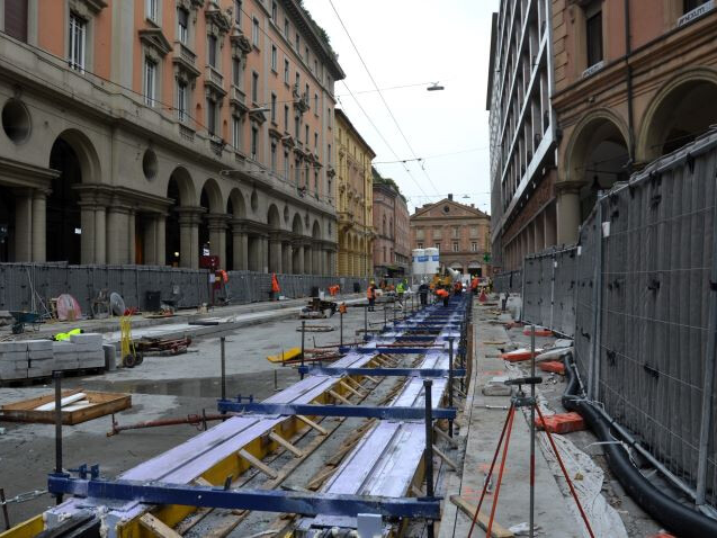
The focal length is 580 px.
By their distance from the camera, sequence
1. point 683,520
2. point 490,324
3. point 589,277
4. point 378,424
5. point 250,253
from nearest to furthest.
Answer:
point 683,520 < point 378,424 < point 589,277 < point 490,324 < point 250,253

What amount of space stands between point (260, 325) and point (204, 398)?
14.5 meters

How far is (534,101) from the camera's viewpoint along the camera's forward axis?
2762 centimetres

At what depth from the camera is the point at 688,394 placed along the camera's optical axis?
3.84 meters

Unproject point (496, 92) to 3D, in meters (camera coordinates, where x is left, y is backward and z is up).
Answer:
(-14.33, -60.30, 18.24)

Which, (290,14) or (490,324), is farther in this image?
(290,14)

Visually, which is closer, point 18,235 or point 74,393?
point 74,393

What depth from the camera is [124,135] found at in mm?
25536

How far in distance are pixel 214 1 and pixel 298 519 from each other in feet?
117

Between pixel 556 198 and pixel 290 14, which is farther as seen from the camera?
pixel 290 14

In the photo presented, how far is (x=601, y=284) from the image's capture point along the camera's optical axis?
643 centimetres

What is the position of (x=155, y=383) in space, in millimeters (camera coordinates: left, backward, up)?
(3542, -10168, -1997)

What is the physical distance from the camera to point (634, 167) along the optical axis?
16.9 meters

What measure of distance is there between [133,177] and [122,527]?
25004 millimetres

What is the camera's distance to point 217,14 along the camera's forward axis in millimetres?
33898

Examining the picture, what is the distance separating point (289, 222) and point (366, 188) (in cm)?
3307

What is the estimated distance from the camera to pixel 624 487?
429 cm

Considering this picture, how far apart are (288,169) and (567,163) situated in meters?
30.9

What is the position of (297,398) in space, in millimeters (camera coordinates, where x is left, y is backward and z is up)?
(672, -6425, -1435)

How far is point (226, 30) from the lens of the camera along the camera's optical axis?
35835mm

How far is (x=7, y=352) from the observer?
981 centimetres

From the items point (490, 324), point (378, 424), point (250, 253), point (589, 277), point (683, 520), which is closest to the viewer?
point (683, 520)

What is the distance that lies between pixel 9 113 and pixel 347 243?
160 feet
